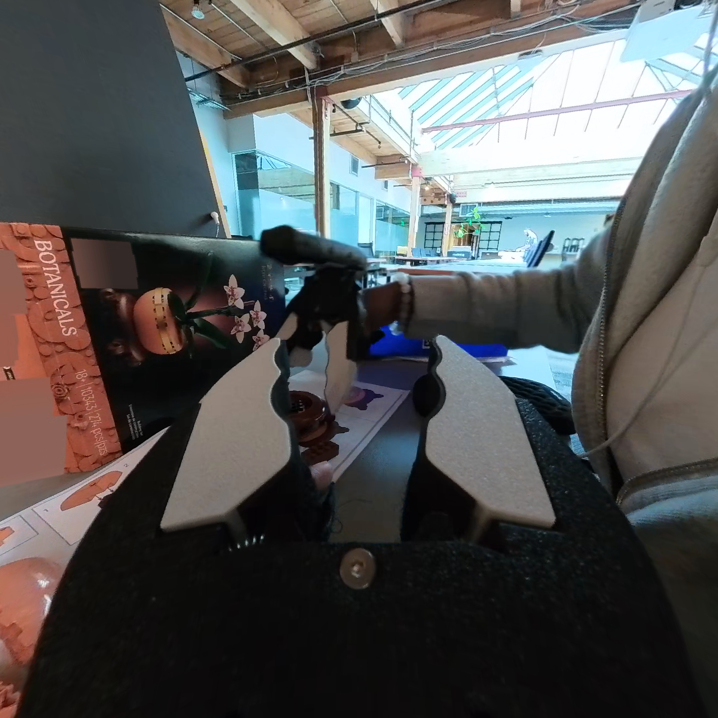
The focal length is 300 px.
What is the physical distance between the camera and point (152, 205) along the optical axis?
37.8cm

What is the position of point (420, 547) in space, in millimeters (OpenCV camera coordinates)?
(11, 33, 52)

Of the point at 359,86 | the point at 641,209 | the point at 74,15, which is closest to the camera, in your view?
the point at 641,209

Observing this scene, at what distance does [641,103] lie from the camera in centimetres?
397.9

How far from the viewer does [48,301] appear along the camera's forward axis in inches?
8.34

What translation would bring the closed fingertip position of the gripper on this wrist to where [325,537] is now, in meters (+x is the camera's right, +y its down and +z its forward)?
(-0.022, 0.125, 0.053)

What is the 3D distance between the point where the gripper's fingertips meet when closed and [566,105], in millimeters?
6344

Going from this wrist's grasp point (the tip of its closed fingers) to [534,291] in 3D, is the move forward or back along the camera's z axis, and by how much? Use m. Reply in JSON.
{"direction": "forward", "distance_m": 0.204}

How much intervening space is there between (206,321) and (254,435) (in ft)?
0.94

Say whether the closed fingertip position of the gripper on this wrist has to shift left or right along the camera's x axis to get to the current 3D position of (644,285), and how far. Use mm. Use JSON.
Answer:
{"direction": "right", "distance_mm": 185}

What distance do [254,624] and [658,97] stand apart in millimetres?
6391

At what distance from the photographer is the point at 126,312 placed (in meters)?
0.26

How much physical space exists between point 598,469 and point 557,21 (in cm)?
458.8

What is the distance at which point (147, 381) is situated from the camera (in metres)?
0.28

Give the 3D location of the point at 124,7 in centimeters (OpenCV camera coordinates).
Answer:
(-28.7, -43.1, 36.9)

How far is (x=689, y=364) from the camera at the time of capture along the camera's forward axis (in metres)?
0.16

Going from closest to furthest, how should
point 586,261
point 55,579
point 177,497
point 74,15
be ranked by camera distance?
1. point 177,497
2. point 55,579
3. point 586,261
4. point 74,15

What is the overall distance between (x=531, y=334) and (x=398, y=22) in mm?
4598

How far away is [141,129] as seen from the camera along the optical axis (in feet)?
1.22

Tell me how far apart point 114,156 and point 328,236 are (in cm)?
489.5

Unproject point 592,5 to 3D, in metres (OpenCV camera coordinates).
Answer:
(2.134, -3.232, 2.756)

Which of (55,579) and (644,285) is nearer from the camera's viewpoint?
(55,579)

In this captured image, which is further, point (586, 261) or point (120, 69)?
point (120, 69)

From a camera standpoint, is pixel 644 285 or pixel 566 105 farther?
pixel 566 105

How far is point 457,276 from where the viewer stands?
36.8cm

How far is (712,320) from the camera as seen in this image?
0.16 m

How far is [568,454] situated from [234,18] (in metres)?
5.29
